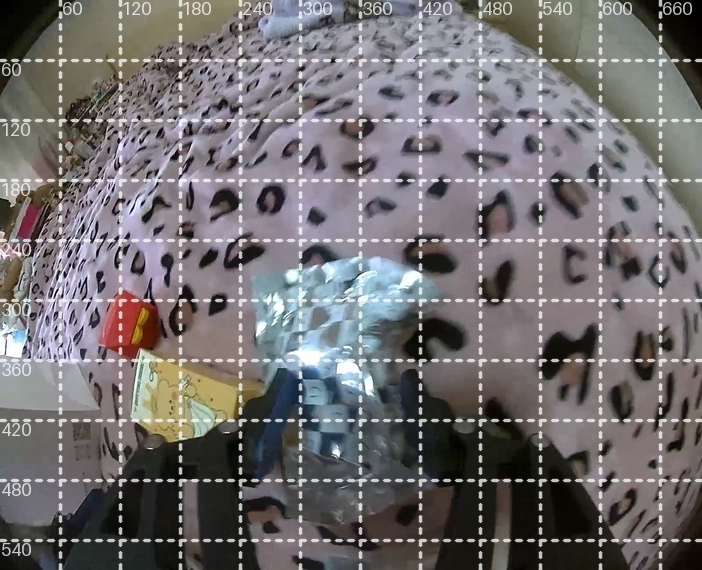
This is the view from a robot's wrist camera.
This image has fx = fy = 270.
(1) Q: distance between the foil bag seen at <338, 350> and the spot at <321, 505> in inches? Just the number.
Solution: 2.7
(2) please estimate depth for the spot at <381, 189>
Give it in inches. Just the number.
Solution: 6.6
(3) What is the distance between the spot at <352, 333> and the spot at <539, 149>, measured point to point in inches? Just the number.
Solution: 7.9
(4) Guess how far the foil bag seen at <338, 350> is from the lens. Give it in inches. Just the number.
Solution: 4.0
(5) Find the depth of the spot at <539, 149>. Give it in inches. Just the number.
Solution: 5.6
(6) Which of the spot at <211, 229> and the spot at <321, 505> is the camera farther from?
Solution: spot at <211, 229>
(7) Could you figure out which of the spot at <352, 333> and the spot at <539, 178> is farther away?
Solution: spot at <539, 178>
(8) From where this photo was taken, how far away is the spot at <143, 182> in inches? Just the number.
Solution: 11.1
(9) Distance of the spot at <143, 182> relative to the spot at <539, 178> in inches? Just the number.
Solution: 18.2
